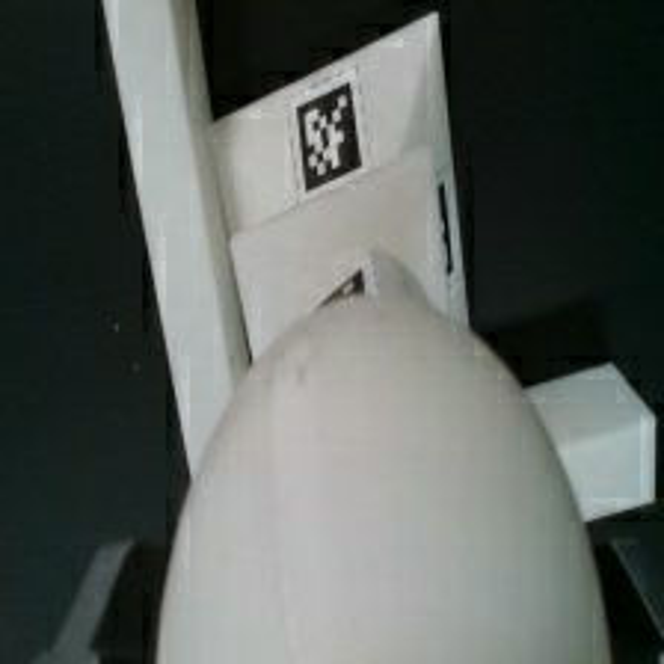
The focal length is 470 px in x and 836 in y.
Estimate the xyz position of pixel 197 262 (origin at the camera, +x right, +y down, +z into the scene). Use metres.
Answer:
(-0.048, -0.012, 0.160)

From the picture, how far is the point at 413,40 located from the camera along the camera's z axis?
0.545ft

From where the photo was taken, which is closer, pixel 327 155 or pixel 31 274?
pixel 327 155

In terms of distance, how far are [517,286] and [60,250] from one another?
185 millimetres

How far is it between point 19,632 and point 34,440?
0.061m

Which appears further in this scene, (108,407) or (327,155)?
(108,407)

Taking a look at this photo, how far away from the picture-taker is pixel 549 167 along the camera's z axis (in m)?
0.184

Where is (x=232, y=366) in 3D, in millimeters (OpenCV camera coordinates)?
(-38, 8, 172)

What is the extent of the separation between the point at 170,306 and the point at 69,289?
0.059 meters

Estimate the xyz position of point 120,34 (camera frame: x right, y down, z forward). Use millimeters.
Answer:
(-67, -51, 146)

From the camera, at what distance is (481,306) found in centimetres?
19.4

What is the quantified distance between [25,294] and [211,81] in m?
0.093

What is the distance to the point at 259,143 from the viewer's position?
17.3cm

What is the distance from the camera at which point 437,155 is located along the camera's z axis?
0.170 metres

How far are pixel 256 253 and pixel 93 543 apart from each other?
14.2cm

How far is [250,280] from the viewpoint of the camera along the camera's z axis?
12.8 cm

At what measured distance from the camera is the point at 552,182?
0.185 metres

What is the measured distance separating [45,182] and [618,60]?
8.70 inches

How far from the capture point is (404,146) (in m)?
0.163

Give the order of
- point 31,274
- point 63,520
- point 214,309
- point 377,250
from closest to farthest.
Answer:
1. point 377,250
2. point 214,309
3. point 31,274
4. point 63,520

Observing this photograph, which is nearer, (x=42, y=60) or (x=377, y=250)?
(x=377, y=250)

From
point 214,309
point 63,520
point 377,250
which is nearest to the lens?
point 377,250

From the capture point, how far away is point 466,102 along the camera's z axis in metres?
0.179
